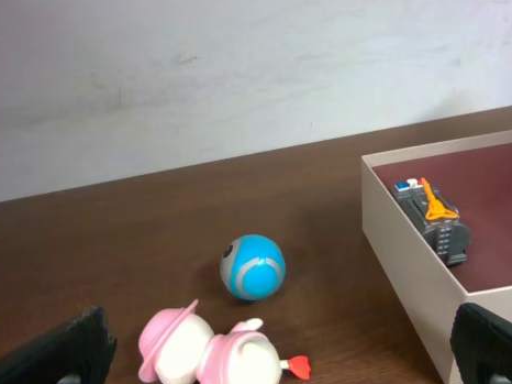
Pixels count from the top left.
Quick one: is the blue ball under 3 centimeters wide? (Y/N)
N

